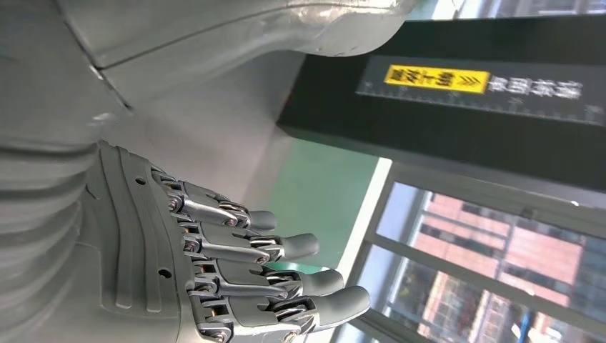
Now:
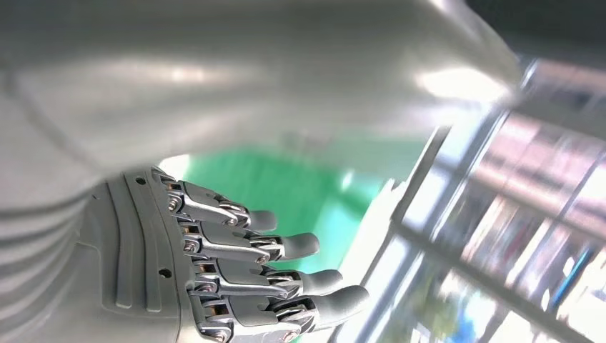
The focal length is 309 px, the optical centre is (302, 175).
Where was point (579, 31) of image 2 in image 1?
[430, 141]
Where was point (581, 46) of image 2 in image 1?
[434, 151]
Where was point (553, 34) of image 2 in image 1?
[415, 143]
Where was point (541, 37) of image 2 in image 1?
[408, 144]
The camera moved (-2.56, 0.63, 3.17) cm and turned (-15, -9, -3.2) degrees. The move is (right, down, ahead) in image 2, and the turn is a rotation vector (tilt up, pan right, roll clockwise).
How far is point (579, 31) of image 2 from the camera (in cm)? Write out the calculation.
Match in image 1: (430, 141)
Lens distortion: small
With the camera's turn undone = (430, 141) rotated by (15, 9, 3.2) degrees = (507, 58)
Parallax in x = 507 - 579 = -72 px
Pixels from centre = 507 - 302 = 205 px
Depth = (focal length × move right - pixels from centre × move ahead) / parallax = (309 × (-2.56) - 205 × 3.17) / (-72) = (-791.04 - 649.85) / (-72) = -1440.89 / (-72) = 20.0 cm
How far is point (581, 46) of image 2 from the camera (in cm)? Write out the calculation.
Match in image 1: (434, 151)
Lens distortion: small
With the camera's turn undone = (434, 151) rotated by (15, 9, 3.2) degrees = (510, 70)
Parallax in x = 510 - 581 = -71 px
Pixels from centre = 510 - 302 = 208 px
Depth = (focal length × move right - pixels from centre × move ahead) / parallax = (309 × (-2.56) - 208 × 3.17) / (-71) = (-791.04 - 659.36) / (-71) = -1450.4 / (-71) = 20.4 cm
